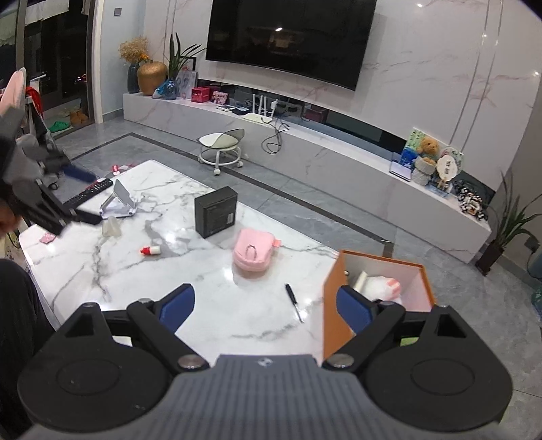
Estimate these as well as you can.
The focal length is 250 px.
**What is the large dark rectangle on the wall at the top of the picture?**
It is a television screen.

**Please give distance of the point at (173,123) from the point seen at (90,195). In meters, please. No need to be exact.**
approx 1.6 meters

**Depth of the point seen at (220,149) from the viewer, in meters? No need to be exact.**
Somewhere near 1.6 meters.

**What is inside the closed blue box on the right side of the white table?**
The box on the right side of the table is not closed or blue; it is an open brown cardboard box with white things inside.

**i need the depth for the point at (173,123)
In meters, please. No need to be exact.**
2.0 meters, roughly.

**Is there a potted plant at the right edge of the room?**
Yes, there is.

